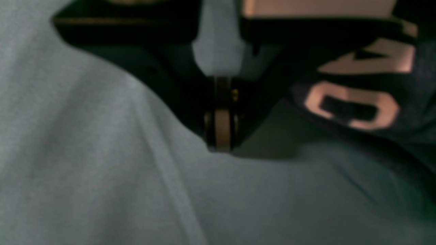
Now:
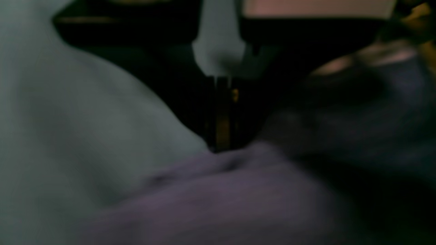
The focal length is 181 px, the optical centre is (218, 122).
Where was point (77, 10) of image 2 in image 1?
on the gripper
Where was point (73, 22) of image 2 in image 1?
on the gripper
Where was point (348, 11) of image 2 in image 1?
on the gripper
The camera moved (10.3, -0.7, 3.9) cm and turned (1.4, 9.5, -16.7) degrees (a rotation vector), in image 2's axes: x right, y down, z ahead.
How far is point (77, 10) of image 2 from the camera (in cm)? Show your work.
In image 1: it moves with the camera, so can't triangulate
Estimated depth ≈ 4.0 cm
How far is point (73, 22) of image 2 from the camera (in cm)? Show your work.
In image 1: it moves with the camera, so can't triangulate
Estimated depth ≈ 3.9 cm
